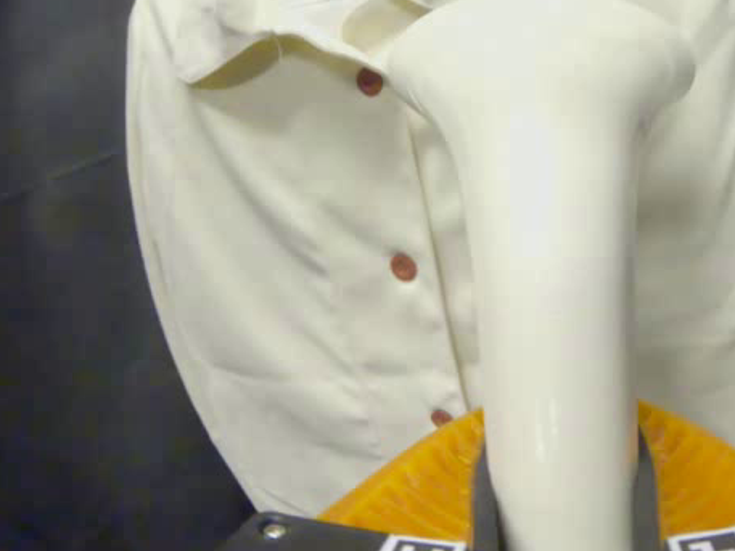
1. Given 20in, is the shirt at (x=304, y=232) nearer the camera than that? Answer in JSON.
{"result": true}
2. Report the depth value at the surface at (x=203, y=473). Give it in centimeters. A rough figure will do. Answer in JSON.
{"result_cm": 54}
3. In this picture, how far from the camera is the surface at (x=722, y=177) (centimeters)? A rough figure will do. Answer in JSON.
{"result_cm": 19}
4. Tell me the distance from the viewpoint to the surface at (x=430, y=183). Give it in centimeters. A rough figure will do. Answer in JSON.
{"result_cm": 24}
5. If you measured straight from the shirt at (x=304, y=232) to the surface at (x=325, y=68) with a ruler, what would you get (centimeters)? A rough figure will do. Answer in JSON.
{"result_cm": 10}
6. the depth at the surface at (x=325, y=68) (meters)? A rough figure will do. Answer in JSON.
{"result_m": 0.25}
